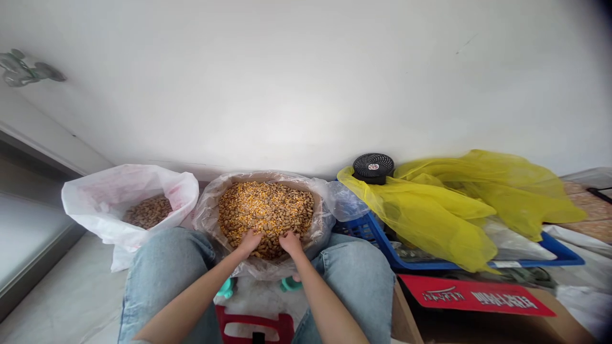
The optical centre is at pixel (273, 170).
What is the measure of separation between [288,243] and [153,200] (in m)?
0.76

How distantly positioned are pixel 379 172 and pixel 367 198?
210 mm

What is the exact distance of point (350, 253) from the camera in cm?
35.1

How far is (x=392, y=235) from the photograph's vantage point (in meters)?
0.58

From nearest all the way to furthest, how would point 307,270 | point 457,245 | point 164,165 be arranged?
point 307,270, point 457,245, point 164,165

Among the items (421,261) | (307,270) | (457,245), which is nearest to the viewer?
(307,270)

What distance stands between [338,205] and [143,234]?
622 mm

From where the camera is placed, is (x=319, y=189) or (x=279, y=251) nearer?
(x=279, y=251)

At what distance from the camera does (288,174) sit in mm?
725

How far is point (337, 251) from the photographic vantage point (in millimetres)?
380

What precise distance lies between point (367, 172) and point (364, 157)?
0.279 feet

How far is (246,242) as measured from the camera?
399 mm

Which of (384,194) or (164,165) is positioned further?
(164,165)

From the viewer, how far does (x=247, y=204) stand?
0.65 meters

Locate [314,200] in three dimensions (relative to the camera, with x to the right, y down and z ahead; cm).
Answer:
(19.5, 18.5, 70.9)

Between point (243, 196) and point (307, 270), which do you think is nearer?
point (307, 270)

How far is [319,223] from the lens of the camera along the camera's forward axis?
0.55 meters

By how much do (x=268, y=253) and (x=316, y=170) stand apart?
1.633ft

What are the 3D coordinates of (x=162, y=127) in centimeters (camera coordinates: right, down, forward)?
(-47.6, -24.9, 64.7)

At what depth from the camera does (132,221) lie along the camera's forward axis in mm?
727

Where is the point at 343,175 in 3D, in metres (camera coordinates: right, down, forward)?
(0.285, 0.027, 0.607)

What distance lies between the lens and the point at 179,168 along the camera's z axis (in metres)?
0.73

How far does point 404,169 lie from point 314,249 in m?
0.57
